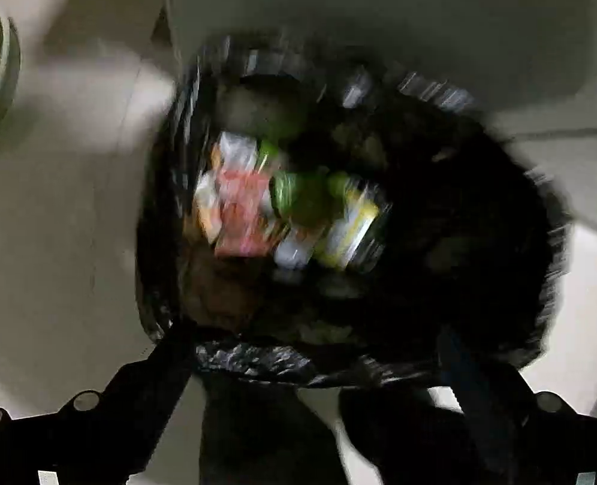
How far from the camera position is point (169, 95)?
0.57m

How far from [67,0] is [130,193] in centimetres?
40.7

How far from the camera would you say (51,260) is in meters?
0.55

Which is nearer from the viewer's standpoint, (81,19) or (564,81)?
(564,81)

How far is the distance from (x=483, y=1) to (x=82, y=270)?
668 mm

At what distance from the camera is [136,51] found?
1.762 ft

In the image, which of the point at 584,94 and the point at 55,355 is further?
the point at 55,355

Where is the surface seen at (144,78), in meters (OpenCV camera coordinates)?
(-0.269, -0.279, 0.550)

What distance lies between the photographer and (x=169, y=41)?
54.8 centimetres

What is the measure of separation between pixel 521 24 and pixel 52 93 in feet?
2.23

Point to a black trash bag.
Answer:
(473, 228)

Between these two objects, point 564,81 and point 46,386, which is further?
point 46,386

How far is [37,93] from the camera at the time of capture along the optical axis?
498mm

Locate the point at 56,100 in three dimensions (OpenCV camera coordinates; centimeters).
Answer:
(-43.0, -24.5, 51.2)

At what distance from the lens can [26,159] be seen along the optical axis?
0.51m

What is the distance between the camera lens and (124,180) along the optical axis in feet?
1.88

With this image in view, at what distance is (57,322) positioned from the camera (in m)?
0.56

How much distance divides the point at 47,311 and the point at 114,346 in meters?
0.15
